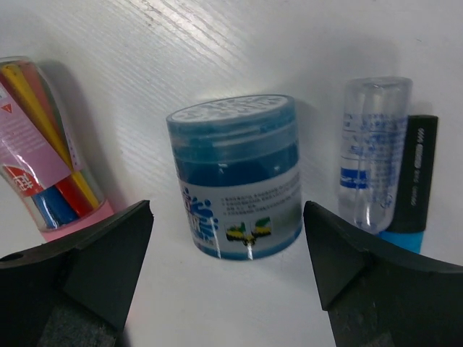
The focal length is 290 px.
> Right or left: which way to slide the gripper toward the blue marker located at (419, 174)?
right
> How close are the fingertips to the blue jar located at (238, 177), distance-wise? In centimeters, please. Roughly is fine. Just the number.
3
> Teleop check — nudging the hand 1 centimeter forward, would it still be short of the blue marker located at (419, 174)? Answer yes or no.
Yes.
